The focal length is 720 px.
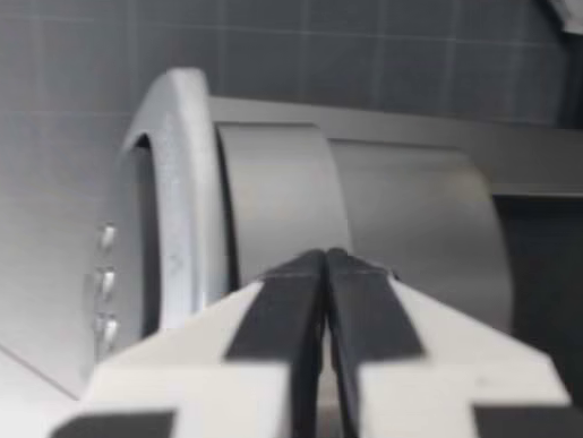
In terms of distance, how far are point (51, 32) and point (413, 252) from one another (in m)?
0.27

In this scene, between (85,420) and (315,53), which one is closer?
(85,420)

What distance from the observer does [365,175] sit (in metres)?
0.20

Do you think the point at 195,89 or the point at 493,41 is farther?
the point at 493,41

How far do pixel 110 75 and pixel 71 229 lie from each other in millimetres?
93

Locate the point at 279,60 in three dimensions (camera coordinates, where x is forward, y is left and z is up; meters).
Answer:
(0.415, 0.007, 0.090)

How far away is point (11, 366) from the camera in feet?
1.48

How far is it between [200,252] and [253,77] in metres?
0.27

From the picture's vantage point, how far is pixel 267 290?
97 mm

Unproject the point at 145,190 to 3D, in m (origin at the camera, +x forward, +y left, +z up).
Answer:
(0.202, 0.040, 0.008)

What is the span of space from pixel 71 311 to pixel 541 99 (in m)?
0.32

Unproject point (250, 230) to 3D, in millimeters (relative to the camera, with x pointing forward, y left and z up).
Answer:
(174, 10, -3)

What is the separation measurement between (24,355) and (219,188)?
0.33 metres

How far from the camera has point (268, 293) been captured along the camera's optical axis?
9.5 cm

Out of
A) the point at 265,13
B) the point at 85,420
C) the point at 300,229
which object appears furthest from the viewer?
the point at 265,13

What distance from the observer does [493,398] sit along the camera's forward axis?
0.06 m

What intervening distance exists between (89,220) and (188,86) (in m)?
0.26

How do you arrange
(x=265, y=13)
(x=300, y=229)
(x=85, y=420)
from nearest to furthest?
(x=85, y=420), (x=300, y=229), (x=265, y=13)

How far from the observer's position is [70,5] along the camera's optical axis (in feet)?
1.25

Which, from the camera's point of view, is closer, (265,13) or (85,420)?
(85,420)

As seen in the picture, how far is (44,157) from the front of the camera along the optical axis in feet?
1.34

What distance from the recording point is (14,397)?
0.46 meters

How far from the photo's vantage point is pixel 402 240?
19.0 cm
